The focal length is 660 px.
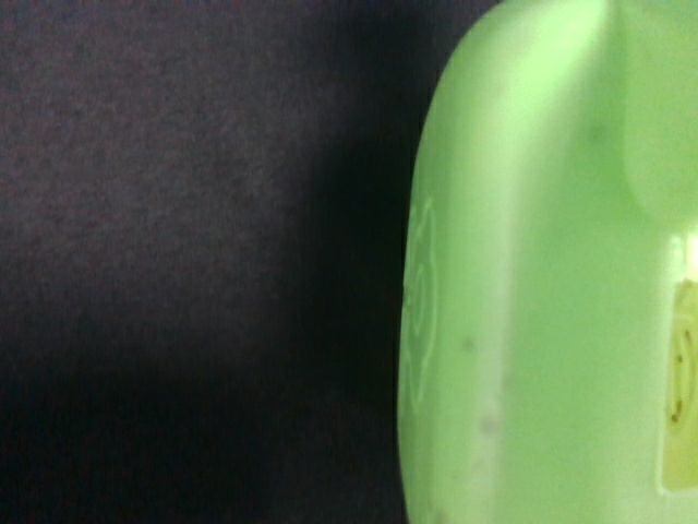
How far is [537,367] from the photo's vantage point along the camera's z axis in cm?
9.1

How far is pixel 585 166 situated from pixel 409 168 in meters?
0.09

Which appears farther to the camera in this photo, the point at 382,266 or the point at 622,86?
the point at 382,266

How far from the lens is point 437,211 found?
0.11 m

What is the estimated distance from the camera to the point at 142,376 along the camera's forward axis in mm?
173

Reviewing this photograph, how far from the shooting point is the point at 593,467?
0.292ft

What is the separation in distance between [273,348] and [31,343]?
6.3 centimetres

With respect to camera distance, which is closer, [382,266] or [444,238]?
[444,238]

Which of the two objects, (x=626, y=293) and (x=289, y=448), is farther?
(x=289, y=448)

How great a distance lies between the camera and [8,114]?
0.17 meters

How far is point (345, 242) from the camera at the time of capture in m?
0.17

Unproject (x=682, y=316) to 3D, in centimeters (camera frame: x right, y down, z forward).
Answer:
(4.3, 0.7, 8.7)

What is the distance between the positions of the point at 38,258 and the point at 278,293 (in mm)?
63

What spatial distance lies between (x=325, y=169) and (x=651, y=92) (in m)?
0.10

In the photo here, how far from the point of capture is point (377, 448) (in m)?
0.17

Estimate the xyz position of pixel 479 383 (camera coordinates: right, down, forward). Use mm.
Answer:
(18, 17, 93)

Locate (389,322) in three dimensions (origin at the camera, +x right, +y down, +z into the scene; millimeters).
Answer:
(10, 16, 172)

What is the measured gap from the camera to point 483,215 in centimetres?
9.6

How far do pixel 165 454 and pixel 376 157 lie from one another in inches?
3.72

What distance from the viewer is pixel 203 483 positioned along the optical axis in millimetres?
173

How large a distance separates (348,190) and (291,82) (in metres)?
0.03
